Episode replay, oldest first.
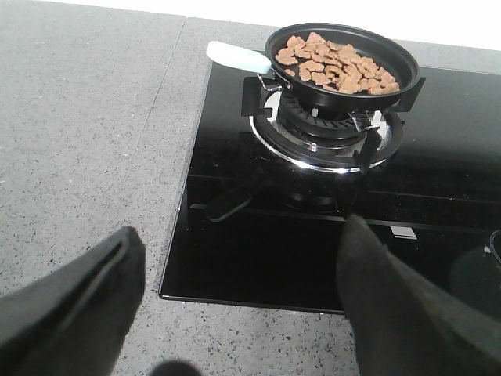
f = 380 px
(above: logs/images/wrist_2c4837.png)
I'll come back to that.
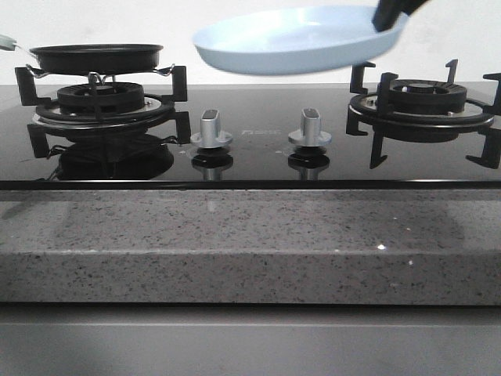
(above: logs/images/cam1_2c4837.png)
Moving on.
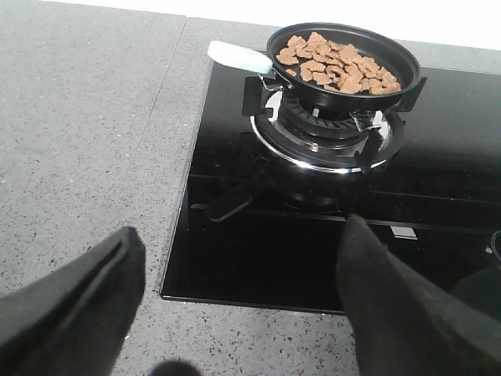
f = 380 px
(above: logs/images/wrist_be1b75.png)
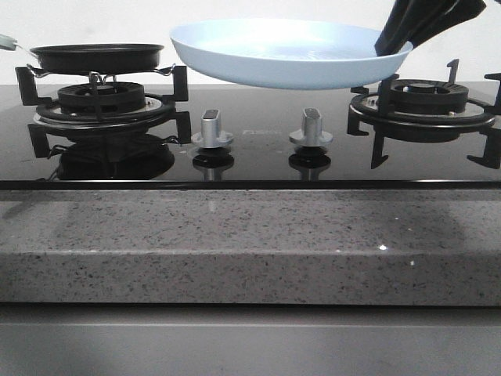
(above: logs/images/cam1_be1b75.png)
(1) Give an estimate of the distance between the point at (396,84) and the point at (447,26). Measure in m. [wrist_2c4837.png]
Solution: 0.348 m
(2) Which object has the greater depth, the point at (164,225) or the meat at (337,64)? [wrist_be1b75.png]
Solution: the meat at (337,64)
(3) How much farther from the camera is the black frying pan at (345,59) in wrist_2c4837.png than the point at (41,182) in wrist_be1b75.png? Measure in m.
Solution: 0.066 m
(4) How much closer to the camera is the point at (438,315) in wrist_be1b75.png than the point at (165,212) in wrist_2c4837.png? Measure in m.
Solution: 0.285 m
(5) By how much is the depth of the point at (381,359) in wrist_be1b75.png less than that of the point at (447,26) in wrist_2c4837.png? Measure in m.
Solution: 0.579 m
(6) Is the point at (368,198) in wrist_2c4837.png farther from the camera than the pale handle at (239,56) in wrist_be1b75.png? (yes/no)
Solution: yes
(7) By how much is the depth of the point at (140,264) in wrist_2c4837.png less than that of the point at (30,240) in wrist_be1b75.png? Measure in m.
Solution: 0.219 m
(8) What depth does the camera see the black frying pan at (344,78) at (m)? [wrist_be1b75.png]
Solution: 0.408 m
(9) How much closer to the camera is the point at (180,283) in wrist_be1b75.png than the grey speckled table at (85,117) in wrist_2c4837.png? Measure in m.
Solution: 0.142 m
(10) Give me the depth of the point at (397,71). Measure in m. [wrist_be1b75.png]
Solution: 0.435 m
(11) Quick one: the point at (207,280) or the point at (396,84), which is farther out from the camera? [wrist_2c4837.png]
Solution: the point at (396,84)
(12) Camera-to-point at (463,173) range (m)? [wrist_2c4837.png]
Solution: 0.431 m
